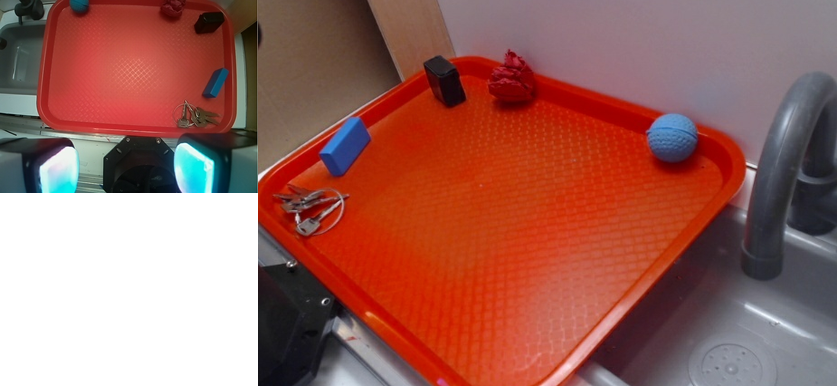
Tell me if the point at 76,139 is nearer to the camera than 20 centimetres. (Y/N) -> N
